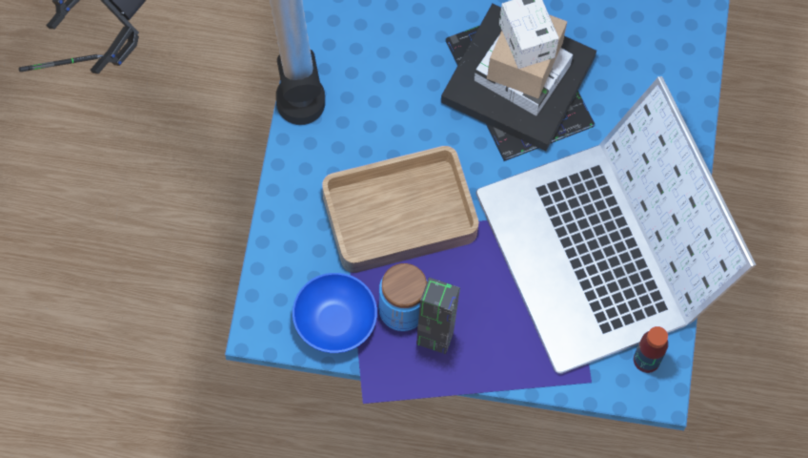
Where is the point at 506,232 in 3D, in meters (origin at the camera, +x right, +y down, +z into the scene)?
(0.161, 0.005, 2.971)

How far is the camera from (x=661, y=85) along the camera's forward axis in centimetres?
286.6

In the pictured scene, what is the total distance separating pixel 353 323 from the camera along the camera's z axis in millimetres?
2916

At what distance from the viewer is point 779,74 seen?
13.495ft

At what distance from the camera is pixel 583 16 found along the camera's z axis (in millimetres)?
3133

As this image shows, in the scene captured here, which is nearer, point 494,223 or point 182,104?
point 494,223

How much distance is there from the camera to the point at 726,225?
2.791 m

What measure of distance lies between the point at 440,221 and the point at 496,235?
9.2 cm

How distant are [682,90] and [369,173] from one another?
1.766 ft

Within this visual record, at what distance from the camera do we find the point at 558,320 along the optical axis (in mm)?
2918

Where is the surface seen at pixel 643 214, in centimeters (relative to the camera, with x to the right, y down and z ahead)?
(37.6, -2.3, 296.3)

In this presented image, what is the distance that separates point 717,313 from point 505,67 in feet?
3.821

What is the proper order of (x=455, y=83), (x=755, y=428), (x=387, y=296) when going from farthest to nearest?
(x=755, y=428)
(x=455, y=83)
(x=387, y=296)

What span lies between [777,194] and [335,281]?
141.9 centimetres

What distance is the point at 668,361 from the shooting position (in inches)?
114.63

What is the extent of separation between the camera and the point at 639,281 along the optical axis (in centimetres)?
294.4
